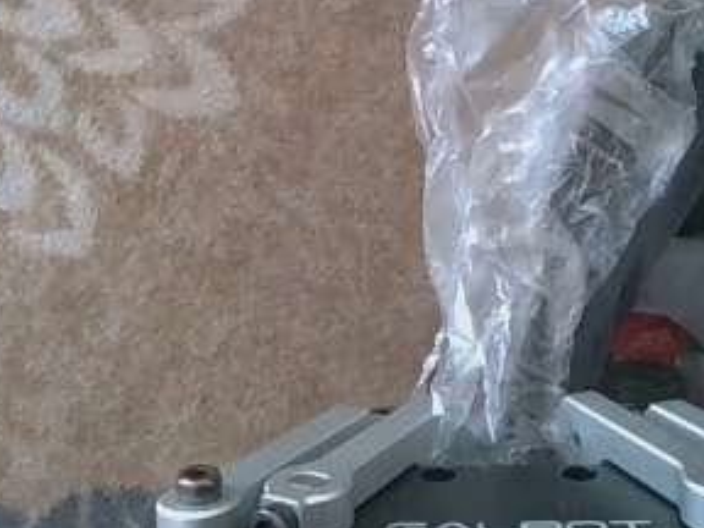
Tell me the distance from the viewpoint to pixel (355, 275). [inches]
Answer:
19 inches.
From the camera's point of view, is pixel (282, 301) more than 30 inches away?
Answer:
No.
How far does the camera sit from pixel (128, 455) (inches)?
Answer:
17 inches.
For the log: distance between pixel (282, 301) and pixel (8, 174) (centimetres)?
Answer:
15 centimetres.
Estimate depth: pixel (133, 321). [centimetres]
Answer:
46 centimetres.
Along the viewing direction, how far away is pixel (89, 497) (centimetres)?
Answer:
44 centimetres.
